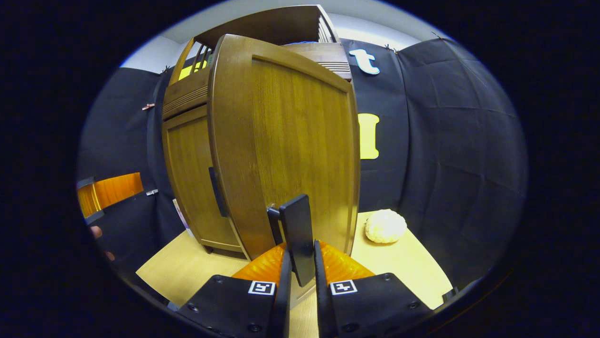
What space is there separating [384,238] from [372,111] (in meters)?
0.82

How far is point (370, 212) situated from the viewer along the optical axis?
29.20 inches

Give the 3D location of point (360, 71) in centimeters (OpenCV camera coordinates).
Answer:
(39.1, -73.8, 75.3)

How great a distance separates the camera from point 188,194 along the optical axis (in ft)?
1.21

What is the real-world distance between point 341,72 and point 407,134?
918 millimetres

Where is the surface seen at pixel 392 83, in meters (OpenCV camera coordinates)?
(0.649, -0.696, 0.771)

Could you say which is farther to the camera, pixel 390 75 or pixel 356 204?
pixel 390 75

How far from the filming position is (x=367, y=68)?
0.74m

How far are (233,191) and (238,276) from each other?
0.07 m

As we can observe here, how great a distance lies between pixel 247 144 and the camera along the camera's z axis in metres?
0.12

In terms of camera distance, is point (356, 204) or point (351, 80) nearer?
point (351, 80)

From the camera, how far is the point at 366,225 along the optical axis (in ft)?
1.90

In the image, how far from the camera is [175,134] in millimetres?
318

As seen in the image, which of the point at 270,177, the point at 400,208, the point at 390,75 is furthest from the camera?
the point at 400,208

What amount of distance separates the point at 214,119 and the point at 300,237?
12.8 cm

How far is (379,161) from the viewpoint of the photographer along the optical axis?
932 millimetres

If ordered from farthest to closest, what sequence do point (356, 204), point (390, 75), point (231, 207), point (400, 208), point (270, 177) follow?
point (400, 208) → point (390, 75) → point (356, 204) → point (270, 177) → point (231, 207)

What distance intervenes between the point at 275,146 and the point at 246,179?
0.05m

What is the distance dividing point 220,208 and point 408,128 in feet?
3.96

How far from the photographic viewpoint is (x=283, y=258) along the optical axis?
0.331 feet

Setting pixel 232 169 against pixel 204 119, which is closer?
pixel 232 169

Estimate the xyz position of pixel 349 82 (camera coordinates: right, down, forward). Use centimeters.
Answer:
(9.8, -19.8, 25.2)

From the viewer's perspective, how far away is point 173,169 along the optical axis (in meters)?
0.34
